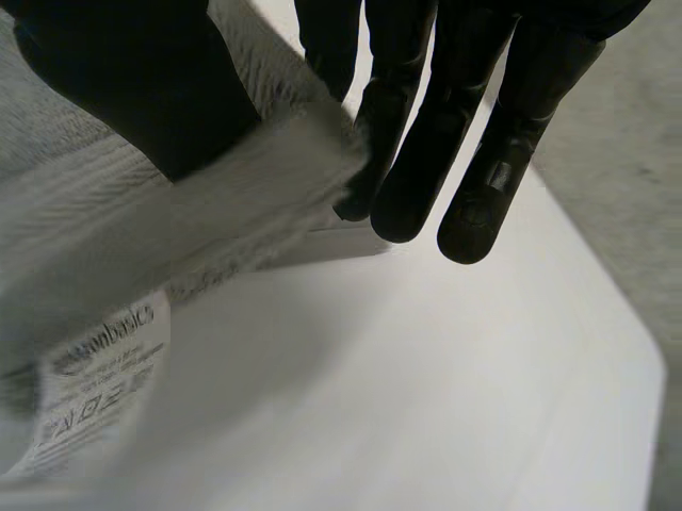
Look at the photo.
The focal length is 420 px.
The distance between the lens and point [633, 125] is 524 millimetres.
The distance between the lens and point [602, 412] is 478 millimetres.
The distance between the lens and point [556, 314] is 507 millimetres.
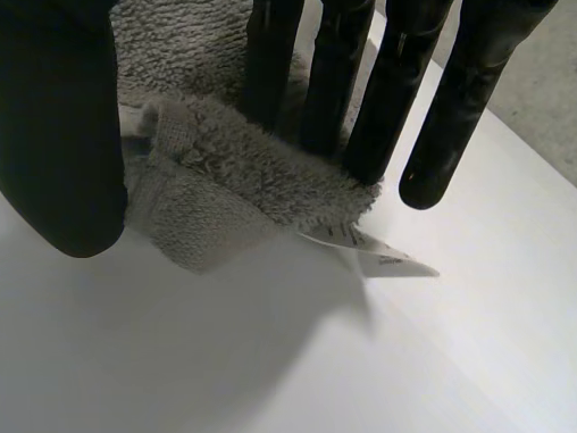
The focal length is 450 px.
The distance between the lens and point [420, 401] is 289 millimetres.
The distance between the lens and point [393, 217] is 384 millimetres.
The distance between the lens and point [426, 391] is 296 millimetres.
